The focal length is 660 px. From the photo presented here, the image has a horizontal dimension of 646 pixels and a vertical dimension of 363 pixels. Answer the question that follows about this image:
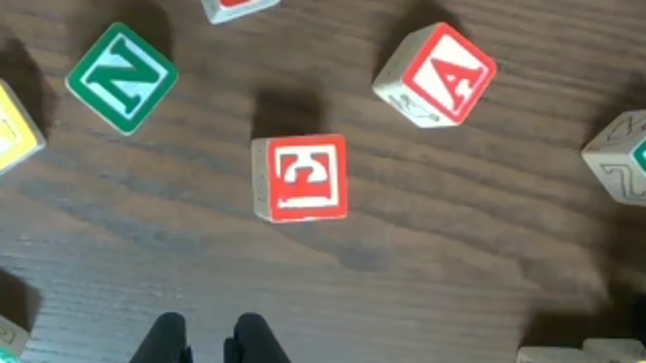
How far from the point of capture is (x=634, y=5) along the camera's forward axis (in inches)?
12.42

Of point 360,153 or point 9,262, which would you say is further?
point 360,153

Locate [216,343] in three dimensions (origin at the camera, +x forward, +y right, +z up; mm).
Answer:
(265, -43, -64)

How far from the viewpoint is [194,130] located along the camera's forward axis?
0.258m

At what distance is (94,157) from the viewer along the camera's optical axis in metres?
0.247

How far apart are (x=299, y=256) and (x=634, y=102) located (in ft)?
0.544

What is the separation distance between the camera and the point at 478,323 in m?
0.298

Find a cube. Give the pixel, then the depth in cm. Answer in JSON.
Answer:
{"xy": [439, 74], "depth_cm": 25.5}

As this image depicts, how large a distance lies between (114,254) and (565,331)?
195 millimetres

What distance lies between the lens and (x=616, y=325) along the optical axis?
12.53 inches

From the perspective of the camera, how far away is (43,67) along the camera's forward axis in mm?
239

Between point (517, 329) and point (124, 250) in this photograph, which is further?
point (517, 329)

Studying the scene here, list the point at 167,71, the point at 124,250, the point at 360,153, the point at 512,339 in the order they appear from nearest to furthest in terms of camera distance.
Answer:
the point at 167,71
the point at 124,250
the point at 360,153
the point at 512,339

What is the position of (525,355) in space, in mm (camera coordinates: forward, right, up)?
(299, 81, -71)

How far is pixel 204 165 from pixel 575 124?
164 millimetres

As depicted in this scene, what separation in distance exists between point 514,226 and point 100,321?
6.97 inches

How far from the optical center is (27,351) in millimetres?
243

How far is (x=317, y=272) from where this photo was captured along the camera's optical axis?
0.276 m
